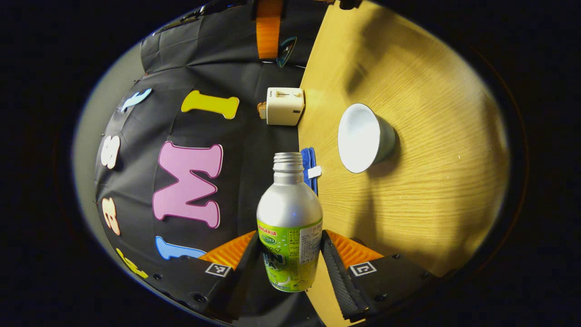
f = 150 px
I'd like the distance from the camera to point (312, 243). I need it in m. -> approximately 0.106 m
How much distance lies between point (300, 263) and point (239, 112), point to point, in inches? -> approximately 28.6 in
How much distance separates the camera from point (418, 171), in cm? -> approximately 11.1 cm
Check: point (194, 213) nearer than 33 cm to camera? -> no
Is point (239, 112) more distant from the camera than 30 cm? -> yes
